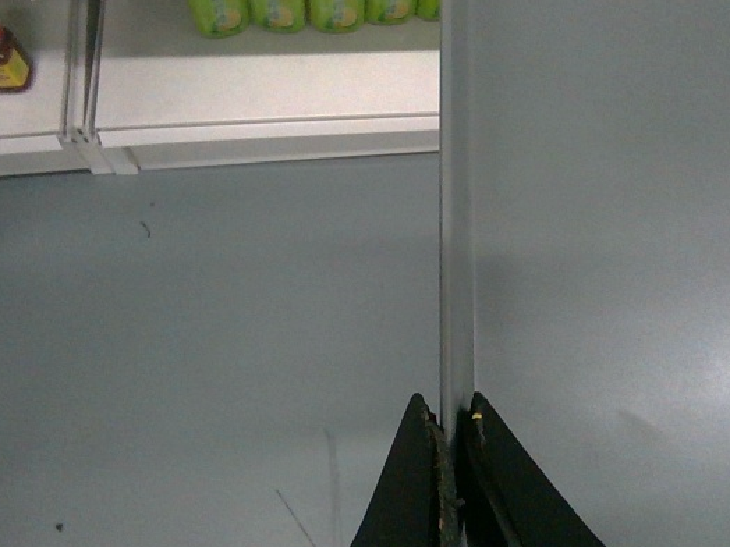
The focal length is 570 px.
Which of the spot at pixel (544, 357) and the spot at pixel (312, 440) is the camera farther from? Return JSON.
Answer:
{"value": "spot at pixel (312, 440)"}
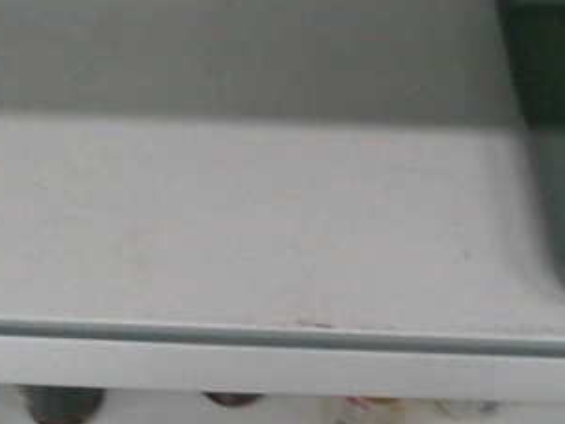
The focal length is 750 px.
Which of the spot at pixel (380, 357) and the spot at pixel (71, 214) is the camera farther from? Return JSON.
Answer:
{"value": "spot at pixel (71, 214)"}
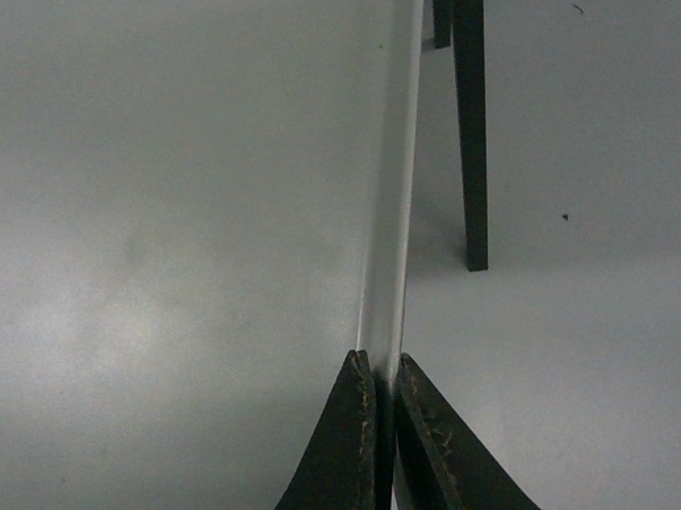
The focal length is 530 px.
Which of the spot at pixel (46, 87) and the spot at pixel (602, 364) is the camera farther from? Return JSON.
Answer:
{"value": "spot at pixel (602, 364)"}
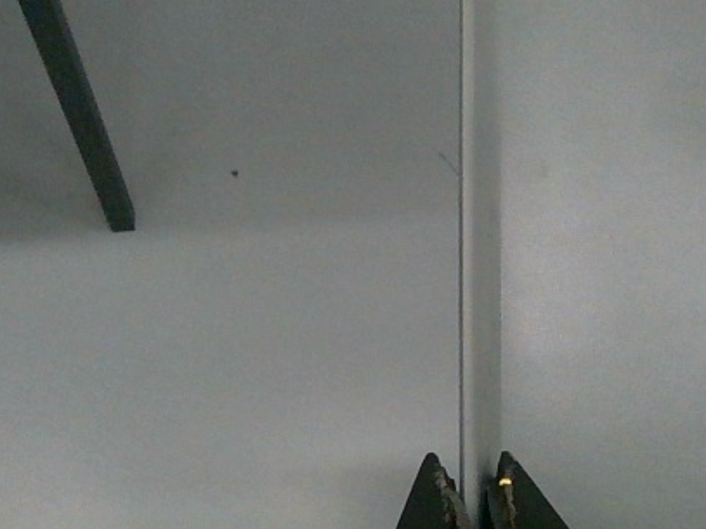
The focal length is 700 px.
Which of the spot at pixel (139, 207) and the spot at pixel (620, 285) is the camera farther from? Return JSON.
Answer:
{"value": "spot at pixel (139, 207)"}
